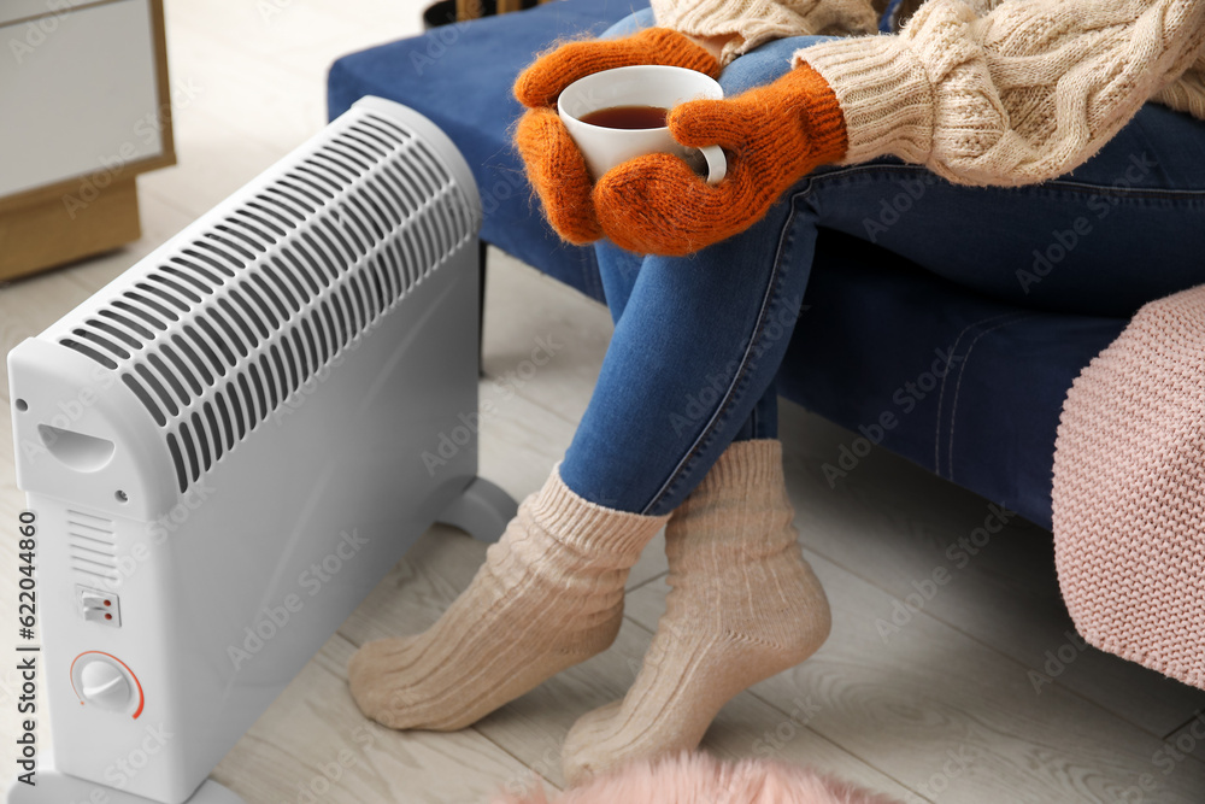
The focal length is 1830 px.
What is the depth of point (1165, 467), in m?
1.222
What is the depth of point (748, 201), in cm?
115.5
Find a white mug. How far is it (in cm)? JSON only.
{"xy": [636, 94], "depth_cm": 119.6}
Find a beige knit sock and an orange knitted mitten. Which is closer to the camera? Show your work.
Beige knit sock: at (712, 616), depth ≈ 136.5 cm
Orange knitted mitten: at (754, 165), depth ≈ 114.9 cm
Comparison: 114.9 < 136.5
Closer to the camera: orange knitted mitten
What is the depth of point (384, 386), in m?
1.434
